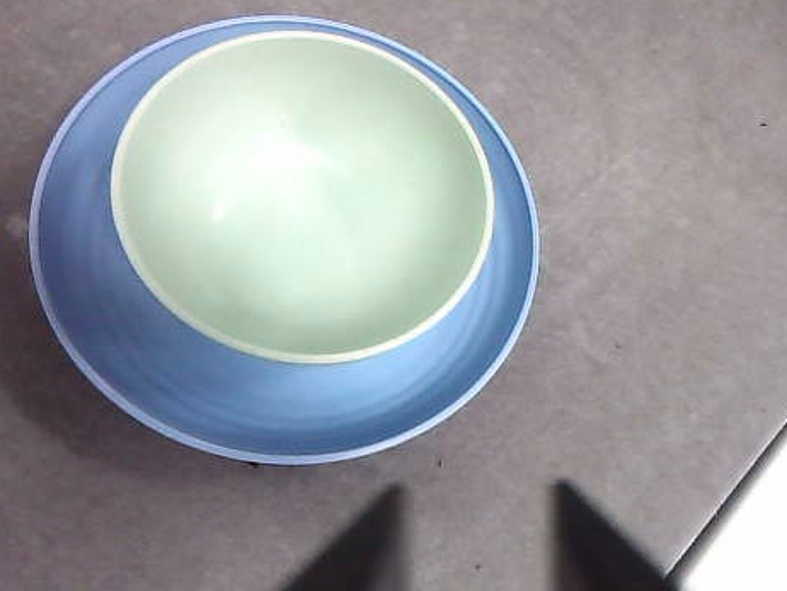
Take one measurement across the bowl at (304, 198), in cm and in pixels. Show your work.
Physical span ≈ 13.6 cm
Opposite edges: (111, 196), (493, 196)
Span in the image = 493 - 111 = 382 px
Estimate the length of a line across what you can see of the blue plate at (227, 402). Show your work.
Physical span ≈ 19.7 cm
Opposite edges: (29, 239), (537, 239)
Span in the image = 537 - 29 = 508 px
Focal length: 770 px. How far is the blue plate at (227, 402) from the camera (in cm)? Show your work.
Depth = focal length · physical span / span in the image = 770 · 19.7 / 508 = 29.9 cm
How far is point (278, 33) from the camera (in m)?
0.297
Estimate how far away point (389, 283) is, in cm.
32.4
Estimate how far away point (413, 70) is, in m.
0.309
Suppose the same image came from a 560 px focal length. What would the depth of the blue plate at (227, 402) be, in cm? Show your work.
Depth = focal length · physical span / span in the image = 560 · 19.7 / 508 = 21.7 cm
